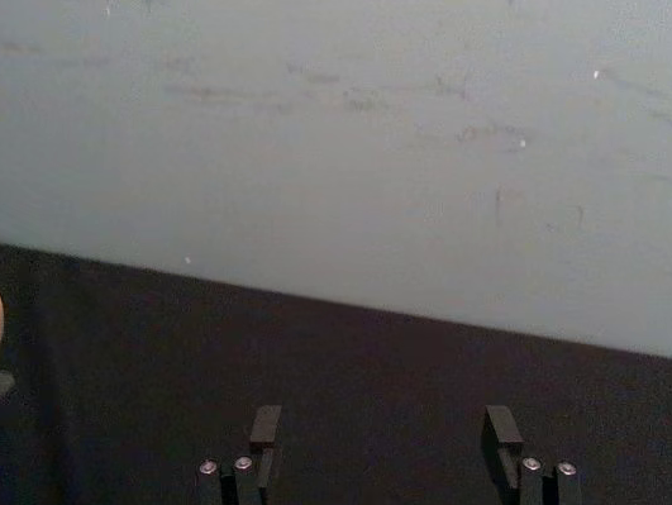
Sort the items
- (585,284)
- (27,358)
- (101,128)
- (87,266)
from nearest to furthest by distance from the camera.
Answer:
1. (27,358)
2. (585,284)
3. (101,128)
4. (87,266)

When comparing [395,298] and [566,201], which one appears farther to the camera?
[395,298]

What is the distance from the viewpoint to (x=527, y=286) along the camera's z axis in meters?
0.40

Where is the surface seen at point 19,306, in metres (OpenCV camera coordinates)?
(-0.237, 0.041, 0.382)

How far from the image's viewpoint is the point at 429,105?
354 mm

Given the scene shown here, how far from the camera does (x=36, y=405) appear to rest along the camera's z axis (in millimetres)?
295

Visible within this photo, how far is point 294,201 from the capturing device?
0.41 m

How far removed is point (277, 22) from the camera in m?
0.35

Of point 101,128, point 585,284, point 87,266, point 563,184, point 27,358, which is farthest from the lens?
point 87,266

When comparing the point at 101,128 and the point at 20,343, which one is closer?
the point at 20,343

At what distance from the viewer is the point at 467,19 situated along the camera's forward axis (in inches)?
12.83

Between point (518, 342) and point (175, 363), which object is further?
point (518, 342)

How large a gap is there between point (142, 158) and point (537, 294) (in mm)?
341

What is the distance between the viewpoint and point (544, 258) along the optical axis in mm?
384

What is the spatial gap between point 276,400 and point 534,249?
0.742 ft

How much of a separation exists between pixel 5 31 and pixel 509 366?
458 millimetres

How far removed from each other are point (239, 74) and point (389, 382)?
0.25 metres

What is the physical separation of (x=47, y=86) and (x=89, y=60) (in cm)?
4.7

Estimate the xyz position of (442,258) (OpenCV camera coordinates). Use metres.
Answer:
(0.086, 0.005, 0.401)

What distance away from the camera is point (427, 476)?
0.888 ft

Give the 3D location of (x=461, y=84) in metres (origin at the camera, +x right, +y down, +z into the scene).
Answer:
(0.087, -0.117, 0.343)

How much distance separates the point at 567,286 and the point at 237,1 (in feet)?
1.07

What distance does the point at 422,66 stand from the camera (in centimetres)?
34.4
